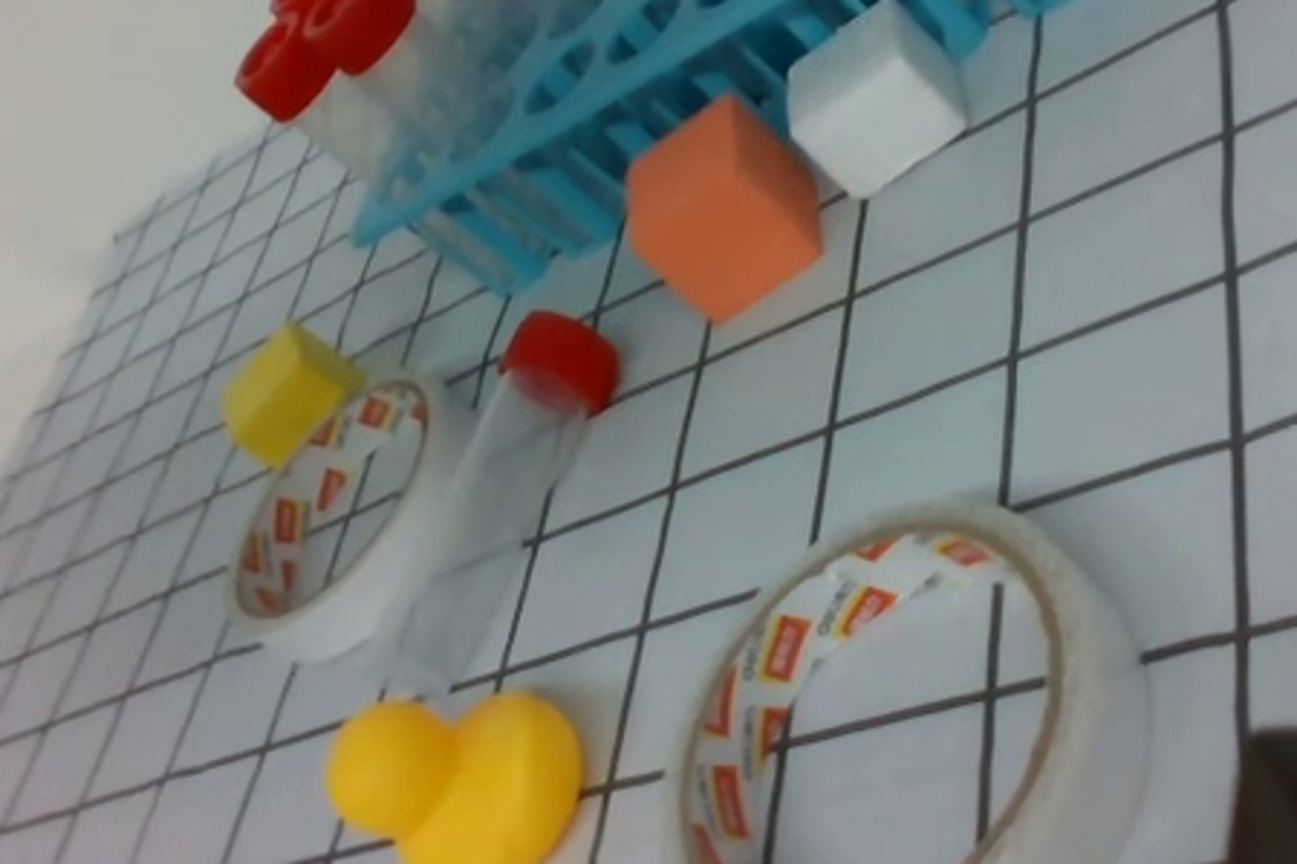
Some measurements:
<question>If the two were slid sideways, each keeping its distance from the camera, until they overlapped in the picture, which of the larger tape roll at x=911, y=755 or the small tape roll at x=333, y=527 would be partly hidden?</question>
<answer>the small tape roll</answer>
<question>Which side of the yellow cube at x=293, y=394, right or left in the camera view, faces away from the loose test tube?</question>
<answer>left</answer>
<question>Pulled directly away from the camera, would the larger tape roll at x=911, y=755 lead the way ahead of the yellow cube at x=293, y=394?</question>
<answer>no</answer>
<question>Does the white cube at x=882, y=102 lie within pixel columns 0 to width / 2?</question>
<answer>no</answer>
<question>Tap the small tape roll at x=333, y=527 on its left side, camera view. Does the small tape roll at x=333, y=527 end up closer or farther, relative to the white cube at x=882, y=102?</question>
<answer>closer</answer>
<question>After rotating the image 360 degrees, is the loose test tube on the left or right of the yellow cube at x=293, y=394?</question>
<answer>right</answer>
